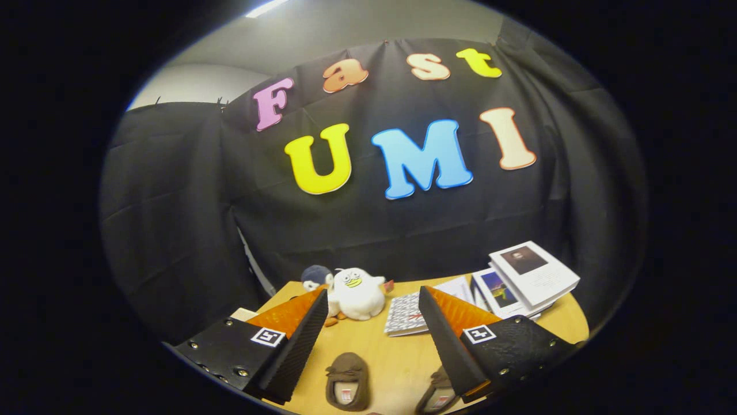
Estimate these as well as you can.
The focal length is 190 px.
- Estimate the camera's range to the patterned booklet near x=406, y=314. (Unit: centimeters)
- 43.6 cm
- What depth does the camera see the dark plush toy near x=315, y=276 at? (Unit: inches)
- 19.5 in
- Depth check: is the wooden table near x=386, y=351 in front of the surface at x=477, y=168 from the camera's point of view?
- yep
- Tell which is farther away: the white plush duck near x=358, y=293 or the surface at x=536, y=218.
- the surface at x=536, y=218
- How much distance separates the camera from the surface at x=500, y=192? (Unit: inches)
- 25.2 in
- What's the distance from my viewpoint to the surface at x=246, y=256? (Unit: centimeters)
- 95.2 cm
